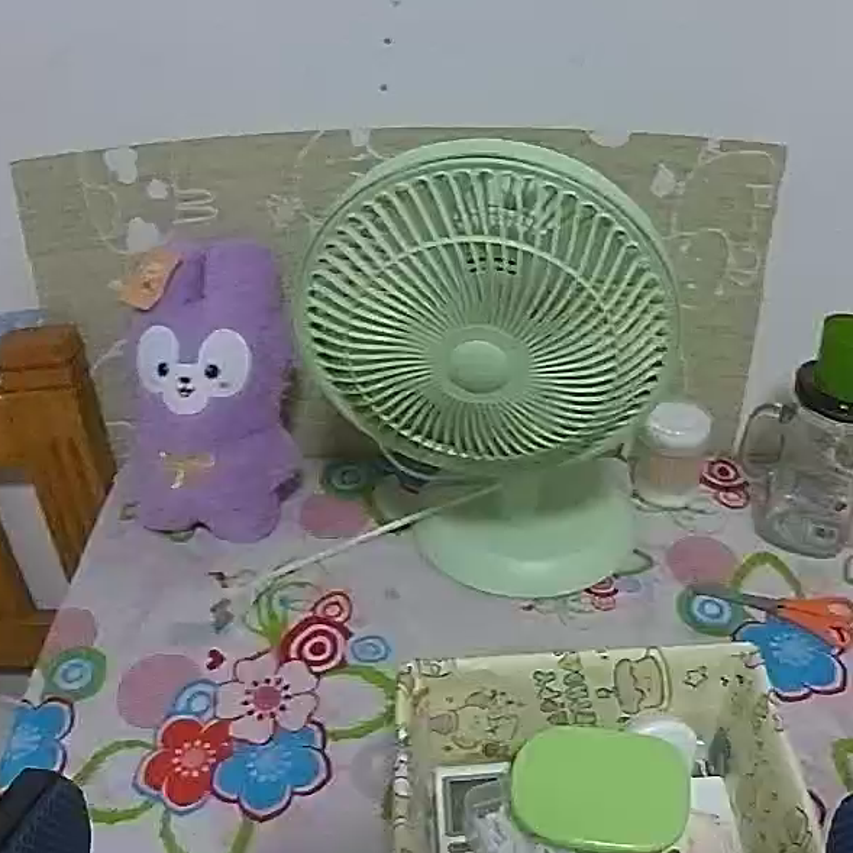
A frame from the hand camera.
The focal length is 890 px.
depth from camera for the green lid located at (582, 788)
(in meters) approximately 0.433 m
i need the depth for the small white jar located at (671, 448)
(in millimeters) approximately 679 mm
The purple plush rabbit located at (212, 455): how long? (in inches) approximately 8.5 in
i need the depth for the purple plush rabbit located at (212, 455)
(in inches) approximately 25.3 in
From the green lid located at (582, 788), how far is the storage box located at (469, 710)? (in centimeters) approximately 7.9 cm
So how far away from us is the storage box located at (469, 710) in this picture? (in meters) approximately 0.478 m
